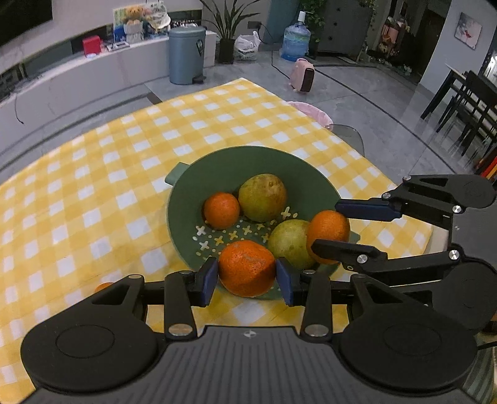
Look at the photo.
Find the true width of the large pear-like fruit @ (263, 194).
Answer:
Roughly 0.060 meters
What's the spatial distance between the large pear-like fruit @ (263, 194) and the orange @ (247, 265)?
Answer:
Roughly 0.141 meters
